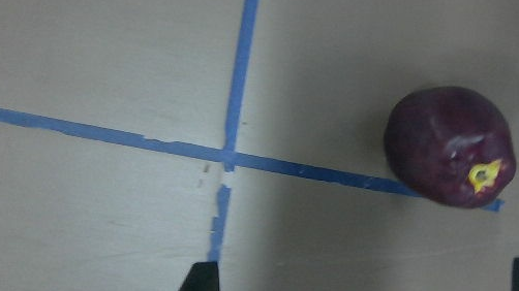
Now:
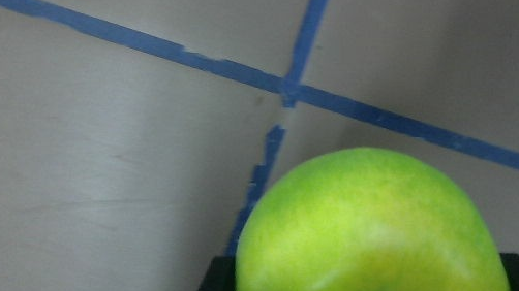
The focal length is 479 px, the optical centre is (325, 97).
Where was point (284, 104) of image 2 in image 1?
[226, 169]
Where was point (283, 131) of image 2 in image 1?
[229, 189]
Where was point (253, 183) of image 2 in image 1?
[213, 231]
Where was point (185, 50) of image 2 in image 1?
[145, 138]
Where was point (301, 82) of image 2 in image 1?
[235, 150]
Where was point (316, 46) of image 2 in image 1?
[243, 122]
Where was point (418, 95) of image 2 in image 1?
[329, 148]
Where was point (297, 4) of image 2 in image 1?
[223, 92]
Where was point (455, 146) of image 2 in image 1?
[366, 184]
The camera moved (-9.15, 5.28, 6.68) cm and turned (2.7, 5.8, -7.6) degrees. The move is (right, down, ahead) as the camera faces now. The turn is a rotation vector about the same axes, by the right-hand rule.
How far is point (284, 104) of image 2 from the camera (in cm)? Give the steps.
In image 1: (226, 169)
Lens distortion: small
Corrected for the turn = (226, 169) rotated by (-2.7, -5.8, 7.6) degrees = (163, 177)
Parallax in x = 163 - 284 = -121 px
Pixels from centre = 163 - 325 = -162 px
Depth = (focal length * move right - pixels from centre * move ahead) / parallax = (479 * (-9.15) - (-162) * 6.68) / (-121) = (-4382.85 - (-1082.16)) / (-121) = -3300.69 / (-121) = 27.3 cm
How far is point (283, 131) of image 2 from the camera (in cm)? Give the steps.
In image 1: (229, 189)
Lens distortion: small
Corrected for the turn = (229, 189) rotated by (-2.7, -5.8, 7.6) degrees = (163, 198)
Parallax in x = 163 - 283 = -120 px
Pixels from centre = 163 - 325 = -162 px
Depth = (focal length * move right - pixels from centre * move ahead) / parallax = (479 * (-9.15) - (-162) * 6.68) / (-120) = (-4382.85 - (-1082.16)) / (-120) = -3300.69 / (-120) = 27.5 cm
